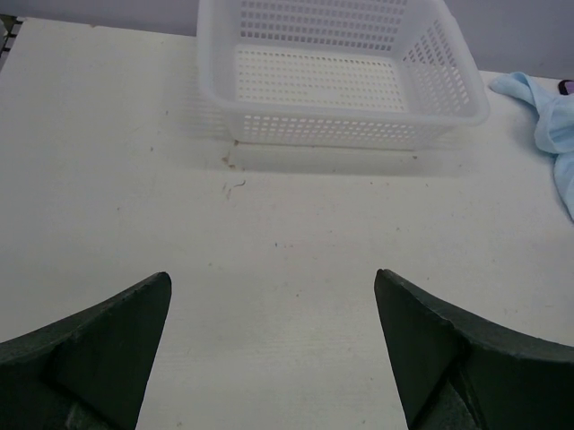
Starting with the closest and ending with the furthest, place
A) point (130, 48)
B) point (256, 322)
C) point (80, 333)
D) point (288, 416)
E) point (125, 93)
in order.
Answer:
1. point (80, 333)
2. point (288, 416)
3. point (256, 322)
4. point (125, 93)
5. point (130, 48)

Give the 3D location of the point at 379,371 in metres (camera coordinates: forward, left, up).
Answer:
(0.362, -0.091, -0.160)

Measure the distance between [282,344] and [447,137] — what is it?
39.4 cm

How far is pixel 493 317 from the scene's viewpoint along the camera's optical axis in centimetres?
41.1

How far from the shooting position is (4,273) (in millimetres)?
344

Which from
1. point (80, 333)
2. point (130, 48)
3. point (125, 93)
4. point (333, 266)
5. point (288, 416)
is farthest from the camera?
point (130, 48)

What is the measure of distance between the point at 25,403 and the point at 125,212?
0.358 meters

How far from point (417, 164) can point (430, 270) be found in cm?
15.8

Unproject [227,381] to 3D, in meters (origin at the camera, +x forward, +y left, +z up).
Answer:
(0.334, 0.063, -0.157)

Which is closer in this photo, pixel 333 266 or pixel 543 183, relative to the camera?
pixel 333 266

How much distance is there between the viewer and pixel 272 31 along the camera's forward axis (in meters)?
0.534

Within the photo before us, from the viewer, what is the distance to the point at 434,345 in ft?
0.296

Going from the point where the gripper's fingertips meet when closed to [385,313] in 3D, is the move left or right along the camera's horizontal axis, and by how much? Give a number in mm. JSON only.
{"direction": "right", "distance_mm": 44}

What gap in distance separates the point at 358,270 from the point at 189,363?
0.207 meters

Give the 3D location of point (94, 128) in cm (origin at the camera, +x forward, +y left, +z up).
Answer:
(43.6, 24.9, 11.3)

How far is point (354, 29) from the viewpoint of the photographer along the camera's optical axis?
21.39 inches

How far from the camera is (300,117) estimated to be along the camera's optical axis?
0.377 m

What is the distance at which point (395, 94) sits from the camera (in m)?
0.551

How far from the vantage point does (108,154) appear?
42.3cm

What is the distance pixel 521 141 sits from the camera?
55.6 centimetres

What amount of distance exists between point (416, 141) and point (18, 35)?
569 mm

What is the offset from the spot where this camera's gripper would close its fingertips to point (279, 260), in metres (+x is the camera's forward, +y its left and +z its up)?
(0.251, 0.007, -0.024)

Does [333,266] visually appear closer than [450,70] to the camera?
Yes

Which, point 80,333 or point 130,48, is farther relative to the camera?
point 130,48

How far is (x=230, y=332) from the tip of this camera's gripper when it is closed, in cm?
23.3

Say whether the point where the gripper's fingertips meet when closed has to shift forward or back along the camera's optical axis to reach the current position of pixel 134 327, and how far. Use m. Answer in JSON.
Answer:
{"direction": "back", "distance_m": 0.037}

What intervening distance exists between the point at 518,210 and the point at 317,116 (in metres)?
0.330
